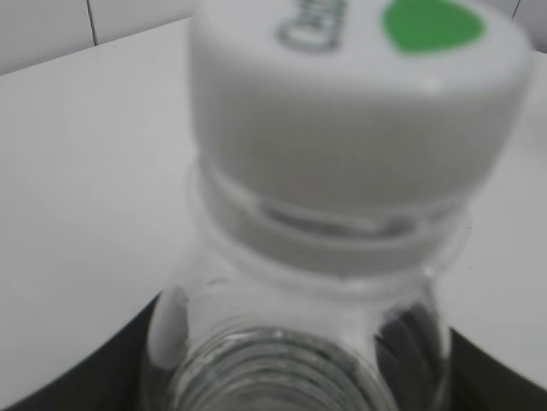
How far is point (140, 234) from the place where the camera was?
26.1 cm

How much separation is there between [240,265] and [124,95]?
23.4 centimetres

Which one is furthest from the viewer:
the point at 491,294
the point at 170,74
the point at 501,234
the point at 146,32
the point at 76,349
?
the point at 146,32

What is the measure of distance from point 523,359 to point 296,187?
0.598 feet

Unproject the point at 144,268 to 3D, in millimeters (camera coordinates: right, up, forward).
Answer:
(-73, -44, 240)

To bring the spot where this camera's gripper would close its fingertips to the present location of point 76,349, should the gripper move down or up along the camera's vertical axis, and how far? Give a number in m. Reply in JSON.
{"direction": "down", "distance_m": 0.038}

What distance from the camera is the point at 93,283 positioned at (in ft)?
0.745

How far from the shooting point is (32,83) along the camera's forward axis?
1.319 ft

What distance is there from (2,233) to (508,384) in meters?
0.268

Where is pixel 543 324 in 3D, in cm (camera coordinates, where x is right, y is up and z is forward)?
(14.9, -7.4, 23.5)

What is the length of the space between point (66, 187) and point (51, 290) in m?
0.090

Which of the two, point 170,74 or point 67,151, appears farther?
point 170,74

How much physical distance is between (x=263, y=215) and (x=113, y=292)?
0.114 m

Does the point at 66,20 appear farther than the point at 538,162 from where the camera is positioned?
Yes

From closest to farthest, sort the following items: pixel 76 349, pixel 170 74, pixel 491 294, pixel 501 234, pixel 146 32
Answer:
pixel 76 349 → pixel 491 294 → pixel 501 234 → pixel 170 74 → pixel 146 32

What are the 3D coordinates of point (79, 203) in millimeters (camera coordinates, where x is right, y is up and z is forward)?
(-127, -8, 276)

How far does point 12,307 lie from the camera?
0.692 feet

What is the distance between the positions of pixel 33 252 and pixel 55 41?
0.314 meters

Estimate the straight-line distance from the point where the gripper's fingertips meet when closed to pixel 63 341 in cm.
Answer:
13.3

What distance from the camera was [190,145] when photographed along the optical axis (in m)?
0.350

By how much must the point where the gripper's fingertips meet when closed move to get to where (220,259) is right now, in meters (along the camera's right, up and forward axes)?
(-0.035, -0.006, 0.135)

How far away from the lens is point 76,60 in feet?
1.483

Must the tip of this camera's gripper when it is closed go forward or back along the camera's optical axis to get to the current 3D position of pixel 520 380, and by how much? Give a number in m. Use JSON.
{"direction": "back", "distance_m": 0.045}

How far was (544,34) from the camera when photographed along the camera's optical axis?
58.3cm

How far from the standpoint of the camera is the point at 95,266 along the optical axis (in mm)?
236

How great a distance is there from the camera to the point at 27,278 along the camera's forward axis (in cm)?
22.6
